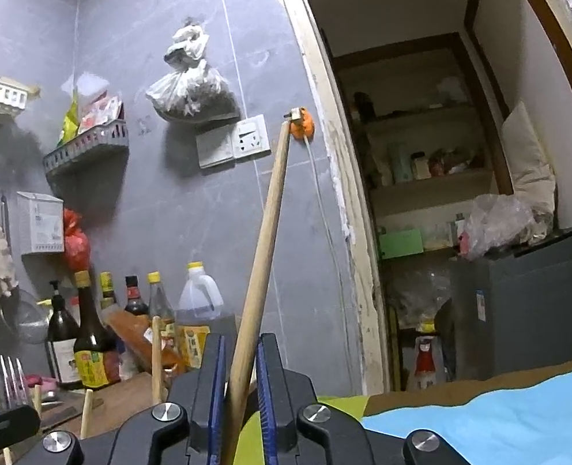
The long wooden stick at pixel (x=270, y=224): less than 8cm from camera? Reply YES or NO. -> NO.
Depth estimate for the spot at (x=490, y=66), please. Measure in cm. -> Looking through the camera, the spot at (x=490, y=66) is about 151cm away.
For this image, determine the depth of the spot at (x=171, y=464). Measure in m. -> The depth of the spot at (x=171, y=464) is 0.06m.
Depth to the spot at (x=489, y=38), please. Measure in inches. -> From the lens, the spot at (x=489, y=38) is about 54in away.
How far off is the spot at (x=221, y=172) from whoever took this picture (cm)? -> The depth of the spot at (x=221, y=172) is 78cm.
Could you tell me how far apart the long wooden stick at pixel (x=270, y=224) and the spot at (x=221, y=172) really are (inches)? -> The 3D distance between the long wooden stick at pixel (x=270, y=224) and the spot at (x=221, y=172) comes to 26in.
